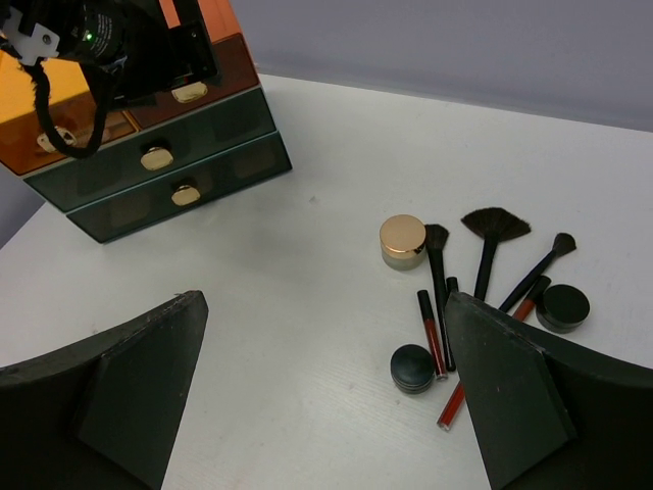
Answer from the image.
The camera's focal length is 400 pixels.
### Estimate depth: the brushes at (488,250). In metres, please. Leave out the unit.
0.492

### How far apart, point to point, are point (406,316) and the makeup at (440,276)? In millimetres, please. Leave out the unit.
65

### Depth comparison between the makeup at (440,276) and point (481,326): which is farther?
makeup at (440,276)

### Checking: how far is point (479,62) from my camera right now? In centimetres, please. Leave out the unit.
62.0

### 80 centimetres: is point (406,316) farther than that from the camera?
No

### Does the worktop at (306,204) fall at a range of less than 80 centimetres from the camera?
Yes

